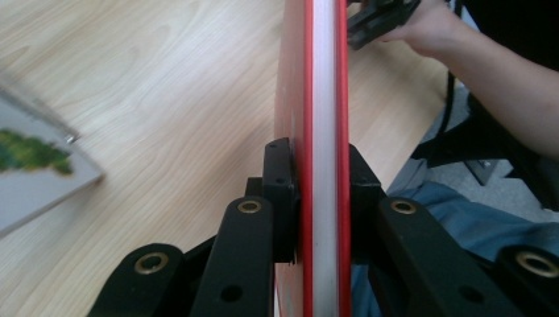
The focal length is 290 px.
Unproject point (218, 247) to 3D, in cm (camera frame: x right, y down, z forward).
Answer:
(-1.3, 1.9, 6.1)

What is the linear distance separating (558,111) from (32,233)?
56.6 centimetres

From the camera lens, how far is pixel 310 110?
3.15 inches

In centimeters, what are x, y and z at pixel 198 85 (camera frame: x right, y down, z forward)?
(-9.3, -8.4, 32.9)

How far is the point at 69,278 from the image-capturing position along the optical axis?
0.270m

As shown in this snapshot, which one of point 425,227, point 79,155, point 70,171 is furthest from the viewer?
point 79,155

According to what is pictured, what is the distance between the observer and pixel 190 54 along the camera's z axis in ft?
1.076

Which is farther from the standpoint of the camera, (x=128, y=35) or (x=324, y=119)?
(x=128, y=35)

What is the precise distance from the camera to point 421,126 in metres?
0.451

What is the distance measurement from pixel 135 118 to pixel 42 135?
79 millimetres

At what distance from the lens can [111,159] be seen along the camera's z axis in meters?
0.291

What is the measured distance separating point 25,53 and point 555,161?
611mm

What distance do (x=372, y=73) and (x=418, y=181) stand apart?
193mm

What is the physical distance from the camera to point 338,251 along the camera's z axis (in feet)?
0.248

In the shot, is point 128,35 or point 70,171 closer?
point 70,171

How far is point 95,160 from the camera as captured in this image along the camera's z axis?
0.937ft

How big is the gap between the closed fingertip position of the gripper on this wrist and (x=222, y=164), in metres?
0.233

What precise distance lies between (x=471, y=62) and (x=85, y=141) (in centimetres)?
43.5

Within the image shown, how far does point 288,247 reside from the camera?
8.5cm

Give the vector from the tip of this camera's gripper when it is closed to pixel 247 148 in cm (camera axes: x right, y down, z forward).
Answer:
(-4.9, -1.4, 23.3)

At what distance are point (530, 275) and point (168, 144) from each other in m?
0.309

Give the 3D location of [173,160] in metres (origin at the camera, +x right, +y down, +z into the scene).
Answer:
(-0.116, 0.002, 0.313)

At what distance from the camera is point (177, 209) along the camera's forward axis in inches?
12.21

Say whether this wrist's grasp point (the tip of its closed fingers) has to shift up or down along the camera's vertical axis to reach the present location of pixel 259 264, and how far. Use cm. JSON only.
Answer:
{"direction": "down", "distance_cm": 1.9}

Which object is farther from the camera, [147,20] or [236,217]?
[147,20]

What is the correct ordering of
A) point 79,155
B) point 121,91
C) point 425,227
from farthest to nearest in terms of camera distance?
1. point 121,91
2. point 79,155
3. point 425,227

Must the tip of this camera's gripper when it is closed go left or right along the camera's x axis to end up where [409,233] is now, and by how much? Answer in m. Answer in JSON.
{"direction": "right", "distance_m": 0.020}
